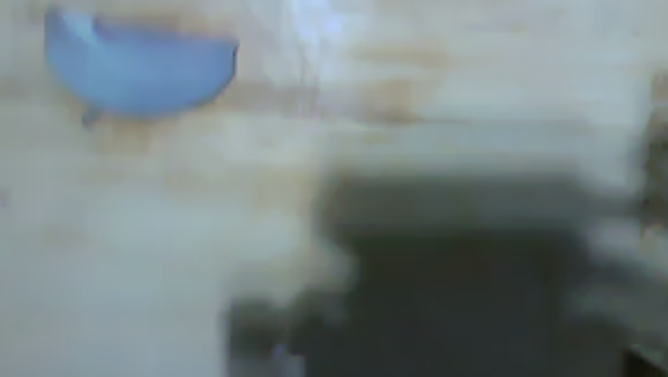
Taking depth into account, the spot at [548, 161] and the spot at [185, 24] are 8.6 centimetres apart.
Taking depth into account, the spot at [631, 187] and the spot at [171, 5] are 11.0 centimetres apart.
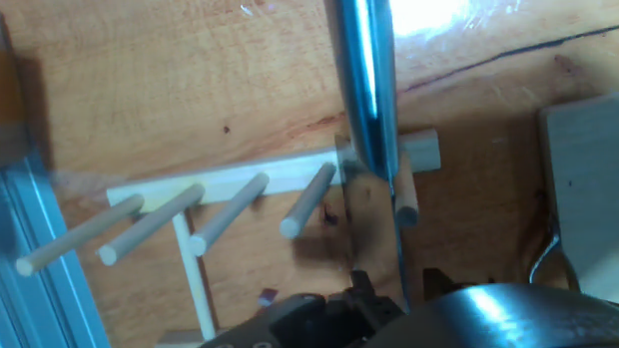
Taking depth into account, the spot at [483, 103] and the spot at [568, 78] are 4.5 centimetres apart.
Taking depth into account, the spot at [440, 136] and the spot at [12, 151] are 28.0 centimetres apart.
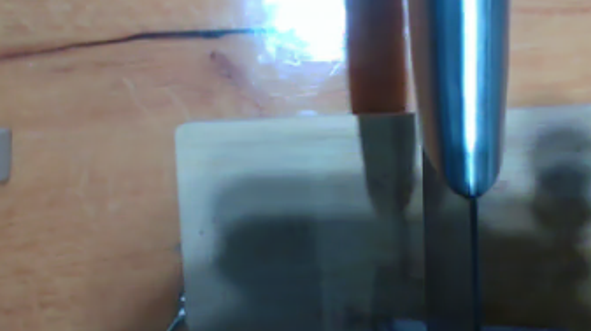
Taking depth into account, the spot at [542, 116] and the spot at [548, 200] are 3.2 centimetres apart.
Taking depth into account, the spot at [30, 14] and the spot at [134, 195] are 7.8 centimetres apart.
